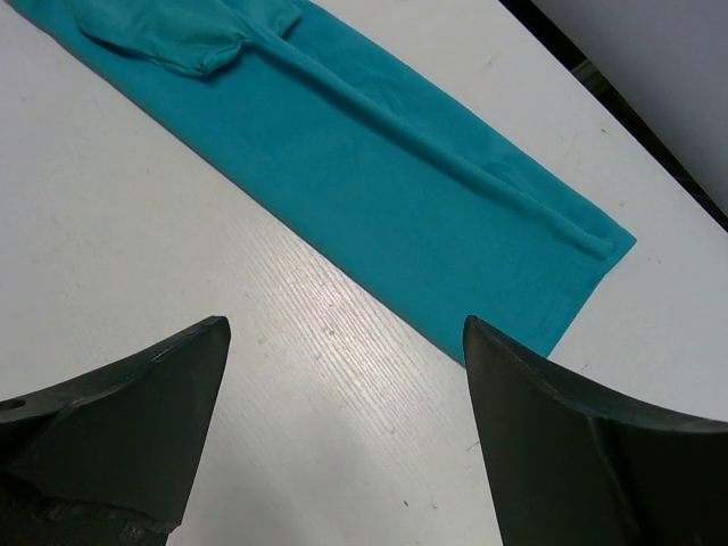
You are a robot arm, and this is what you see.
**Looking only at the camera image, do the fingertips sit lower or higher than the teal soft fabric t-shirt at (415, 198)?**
lower

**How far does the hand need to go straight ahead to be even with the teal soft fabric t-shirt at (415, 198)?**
22.6 cm

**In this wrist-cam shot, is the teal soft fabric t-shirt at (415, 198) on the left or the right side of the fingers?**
right

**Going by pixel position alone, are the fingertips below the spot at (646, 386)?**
no

